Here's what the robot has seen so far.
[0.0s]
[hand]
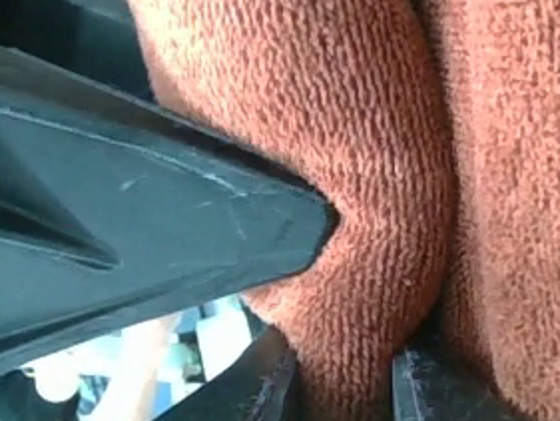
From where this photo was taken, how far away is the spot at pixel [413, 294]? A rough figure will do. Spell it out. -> eleven centimetres
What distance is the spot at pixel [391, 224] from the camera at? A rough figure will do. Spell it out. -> eleven centimetres
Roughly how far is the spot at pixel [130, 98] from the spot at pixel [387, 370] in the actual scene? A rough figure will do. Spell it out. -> six centimetres
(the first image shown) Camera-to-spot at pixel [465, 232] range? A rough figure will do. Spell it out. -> eleven centimetres
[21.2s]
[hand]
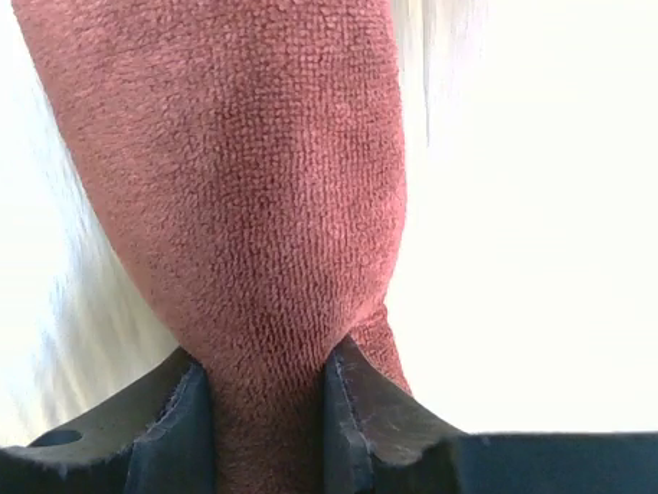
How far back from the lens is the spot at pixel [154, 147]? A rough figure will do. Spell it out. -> ten centimetres
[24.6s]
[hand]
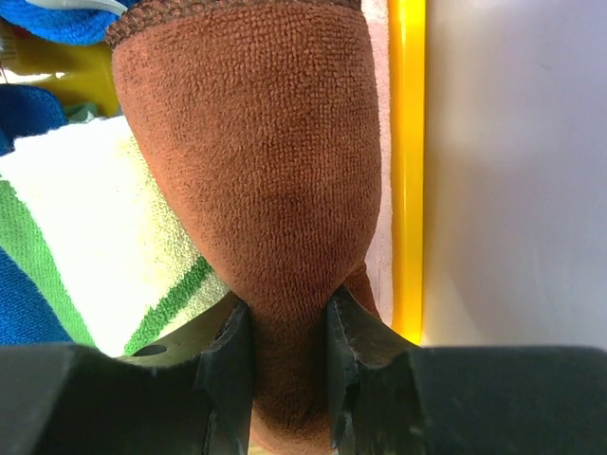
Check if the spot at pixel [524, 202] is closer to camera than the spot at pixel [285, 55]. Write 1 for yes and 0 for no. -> 0
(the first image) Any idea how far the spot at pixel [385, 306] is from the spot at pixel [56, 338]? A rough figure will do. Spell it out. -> five centimetres
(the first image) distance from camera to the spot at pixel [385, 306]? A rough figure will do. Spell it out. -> eleven centimetres
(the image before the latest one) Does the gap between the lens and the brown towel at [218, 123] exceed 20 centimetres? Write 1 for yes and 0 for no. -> 0
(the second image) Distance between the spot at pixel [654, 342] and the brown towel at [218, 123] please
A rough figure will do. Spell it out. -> nineteen centimetres
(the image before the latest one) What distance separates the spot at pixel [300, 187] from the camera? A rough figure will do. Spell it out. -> ten centimetres
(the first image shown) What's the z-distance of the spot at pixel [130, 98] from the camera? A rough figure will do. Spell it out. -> twelve centimetres
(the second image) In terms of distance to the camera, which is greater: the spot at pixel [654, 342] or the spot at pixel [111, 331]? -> the spot at pixel [654, 342]
